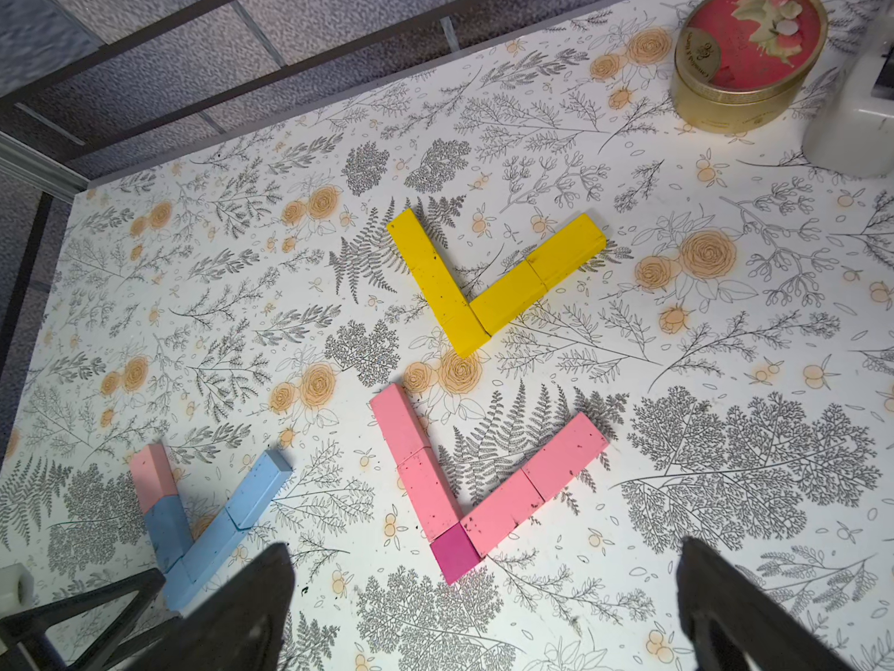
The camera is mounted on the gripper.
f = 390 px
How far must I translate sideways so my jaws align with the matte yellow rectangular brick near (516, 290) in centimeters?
Something like 2.7 centimetres to the right.

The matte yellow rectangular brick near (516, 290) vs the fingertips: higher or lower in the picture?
In the picture, the matte yellow rectangular brick near (516, 290) appears higher than the fingertips.

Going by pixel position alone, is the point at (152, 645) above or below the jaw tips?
The point at (152, 645) appears below the jaw tips in the image.

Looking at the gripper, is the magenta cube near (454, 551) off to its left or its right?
Going by the photo, left.

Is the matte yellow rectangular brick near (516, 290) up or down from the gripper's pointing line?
It's down in the gripper's frame.

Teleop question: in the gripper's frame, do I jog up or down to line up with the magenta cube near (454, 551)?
The gripper should go down.

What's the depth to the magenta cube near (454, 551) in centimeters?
29.2 centimetres or so.

